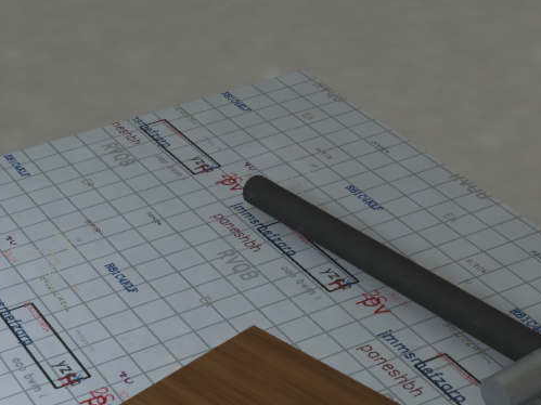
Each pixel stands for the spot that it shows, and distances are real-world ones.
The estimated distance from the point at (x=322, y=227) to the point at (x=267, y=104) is 26.7 cm.
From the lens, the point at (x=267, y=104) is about 138.2 cm away.
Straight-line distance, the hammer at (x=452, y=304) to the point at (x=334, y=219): 14.0 cm.
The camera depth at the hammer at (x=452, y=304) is 104.5 cm.
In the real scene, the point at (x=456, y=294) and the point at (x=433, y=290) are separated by 1.8 cm, point to point.
